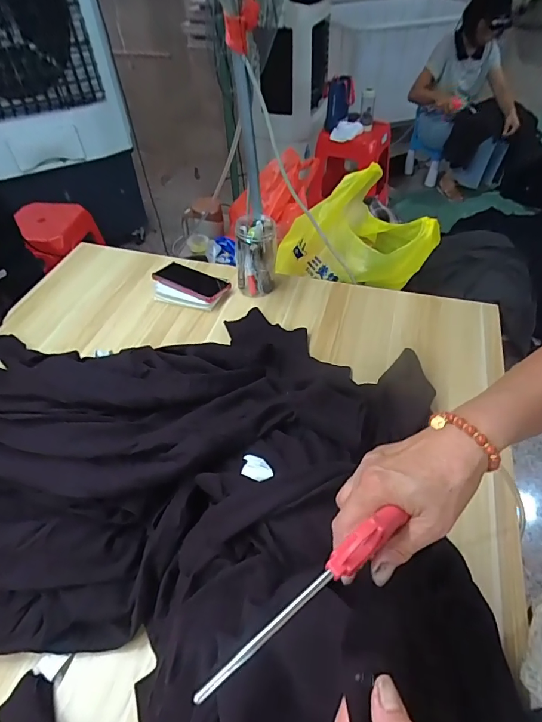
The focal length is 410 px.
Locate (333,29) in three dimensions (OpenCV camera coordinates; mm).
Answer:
(321, -1708, 2130)

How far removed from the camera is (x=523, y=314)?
1027 mm

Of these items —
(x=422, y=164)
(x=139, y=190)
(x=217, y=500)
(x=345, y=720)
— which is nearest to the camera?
(x=345, y=720)

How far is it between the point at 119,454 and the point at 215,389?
14.8cm

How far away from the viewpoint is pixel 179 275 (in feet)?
3.07

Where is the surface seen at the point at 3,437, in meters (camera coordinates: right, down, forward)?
(-0.334, 0.096, 0.516)

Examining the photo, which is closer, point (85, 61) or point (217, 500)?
point (217, 500)

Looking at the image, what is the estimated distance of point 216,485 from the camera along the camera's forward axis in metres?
0.46

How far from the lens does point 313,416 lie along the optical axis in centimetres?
52.5

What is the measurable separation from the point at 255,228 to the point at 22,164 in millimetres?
1358

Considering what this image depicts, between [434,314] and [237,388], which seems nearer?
[237,388]

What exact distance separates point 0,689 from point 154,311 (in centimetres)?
63.1

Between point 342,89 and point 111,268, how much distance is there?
1.41 m

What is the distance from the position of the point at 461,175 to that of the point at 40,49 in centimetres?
188.6

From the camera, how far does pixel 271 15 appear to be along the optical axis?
5.377 feet

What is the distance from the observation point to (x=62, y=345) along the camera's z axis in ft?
2.73

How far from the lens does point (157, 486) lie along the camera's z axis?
0.50 meters

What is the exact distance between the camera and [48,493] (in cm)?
49.7

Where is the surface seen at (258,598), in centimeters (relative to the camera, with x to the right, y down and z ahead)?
(-1.0, 19.3, 33.6)

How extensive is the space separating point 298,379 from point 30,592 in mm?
425

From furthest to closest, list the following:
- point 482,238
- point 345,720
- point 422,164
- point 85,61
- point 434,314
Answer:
point 422,164 > point 85,61 > point 482,238 > point 434,314 > point 345,720

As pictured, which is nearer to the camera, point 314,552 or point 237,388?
point 314,552

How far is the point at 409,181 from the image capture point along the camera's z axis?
7.690 ft
